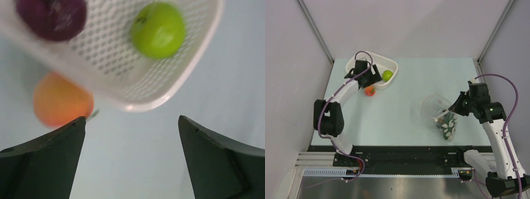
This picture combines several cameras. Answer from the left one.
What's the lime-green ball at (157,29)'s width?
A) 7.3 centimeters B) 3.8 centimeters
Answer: A
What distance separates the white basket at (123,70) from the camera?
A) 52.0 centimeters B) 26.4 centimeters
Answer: B
